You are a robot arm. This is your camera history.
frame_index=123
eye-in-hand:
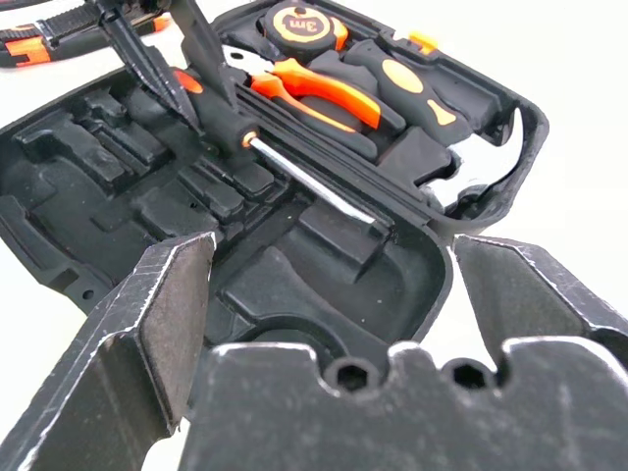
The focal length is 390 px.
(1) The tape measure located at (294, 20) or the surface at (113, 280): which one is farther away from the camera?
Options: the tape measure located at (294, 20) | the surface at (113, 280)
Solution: the tape measure located at (294, 20)
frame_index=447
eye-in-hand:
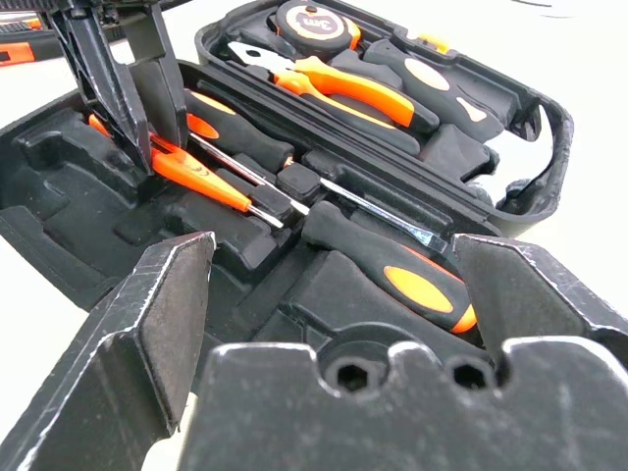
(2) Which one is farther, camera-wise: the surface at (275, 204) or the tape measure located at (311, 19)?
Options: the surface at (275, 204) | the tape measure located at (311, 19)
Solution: the tape measure located at (311, 19)
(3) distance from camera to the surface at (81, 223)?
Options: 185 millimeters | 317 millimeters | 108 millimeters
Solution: 185 millimeters
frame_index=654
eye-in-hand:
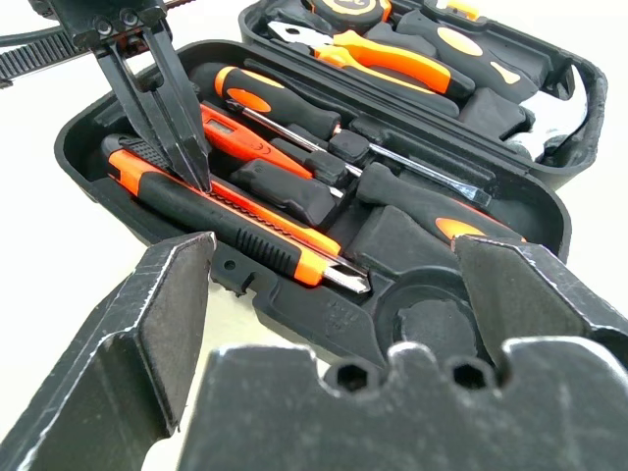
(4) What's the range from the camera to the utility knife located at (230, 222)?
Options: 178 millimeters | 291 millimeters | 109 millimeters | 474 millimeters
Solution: 178 millimeters
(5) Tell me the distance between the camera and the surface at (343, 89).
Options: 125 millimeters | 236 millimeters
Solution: 236 millimeters
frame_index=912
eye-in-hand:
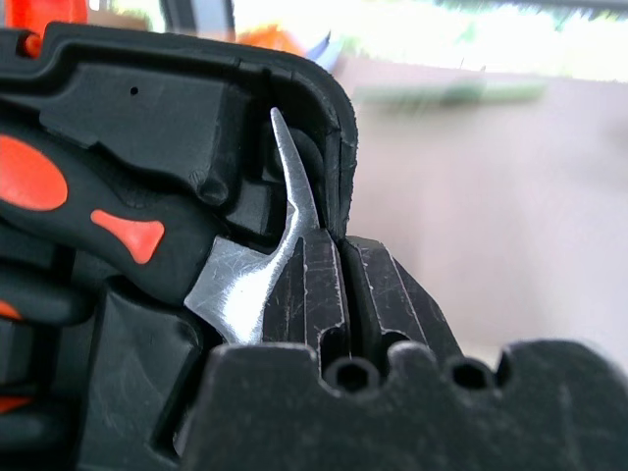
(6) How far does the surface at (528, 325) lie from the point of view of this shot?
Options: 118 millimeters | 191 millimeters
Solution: 191 millimeters
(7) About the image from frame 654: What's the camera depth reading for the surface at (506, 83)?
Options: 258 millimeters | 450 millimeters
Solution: 258 millimeters
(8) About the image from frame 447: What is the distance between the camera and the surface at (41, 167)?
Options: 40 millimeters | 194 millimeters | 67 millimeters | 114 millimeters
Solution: 194 millimeters
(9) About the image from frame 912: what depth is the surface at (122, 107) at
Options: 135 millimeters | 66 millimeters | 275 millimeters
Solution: 135 millimeters
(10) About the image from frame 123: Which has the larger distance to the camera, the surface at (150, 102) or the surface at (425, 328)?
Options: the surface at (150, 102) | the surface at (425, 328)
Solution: the surface at (150, 102)
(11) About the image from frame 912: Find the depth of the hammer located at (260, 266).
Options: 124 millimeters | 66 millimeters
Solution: 124 millimeters
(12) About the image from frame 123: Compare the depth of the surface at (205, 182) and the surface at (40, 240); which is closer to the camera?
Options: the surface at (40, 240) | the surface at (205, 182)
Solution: the surface at (40, 240)
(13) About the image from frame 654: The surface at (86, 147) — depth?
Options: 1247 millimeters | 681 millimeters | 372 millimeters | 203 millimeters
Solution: 203 millimeters
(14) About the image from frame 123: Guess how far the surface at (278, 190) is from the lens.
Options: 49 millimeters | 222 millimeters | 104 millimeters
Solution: 222 millimeters
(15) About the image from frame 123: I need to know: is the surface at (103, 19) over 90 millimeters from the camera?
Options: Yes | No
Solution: Yes
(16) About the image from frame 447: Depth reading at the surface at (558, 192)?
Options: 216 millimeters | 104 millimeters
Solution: 216 millimeters
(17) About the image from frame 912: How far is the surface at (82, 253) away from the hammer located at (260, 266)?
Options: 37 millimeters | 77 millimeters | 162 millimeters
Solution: 77 millimeters
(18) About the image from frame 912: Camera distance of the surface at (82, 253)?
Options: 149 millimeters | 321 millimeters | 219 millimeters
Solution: 149 millimeters
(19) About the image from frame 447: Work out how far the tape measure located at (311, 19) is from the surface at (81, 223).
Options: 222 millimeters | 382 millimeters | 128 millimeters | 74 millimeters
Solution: 222 millimeters
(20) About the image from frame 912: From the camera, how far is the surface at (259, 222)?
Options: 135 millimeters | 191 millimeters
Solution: 135 millimeters
